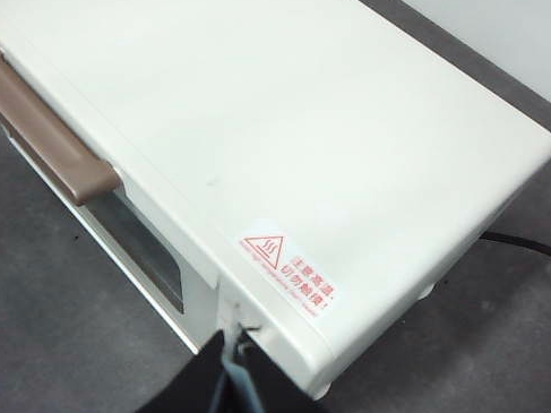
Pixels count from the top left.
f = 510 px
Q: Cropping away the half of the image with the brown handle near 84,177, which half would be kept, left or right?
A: Right
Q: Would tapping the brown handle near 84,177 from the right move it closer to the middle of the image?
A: No
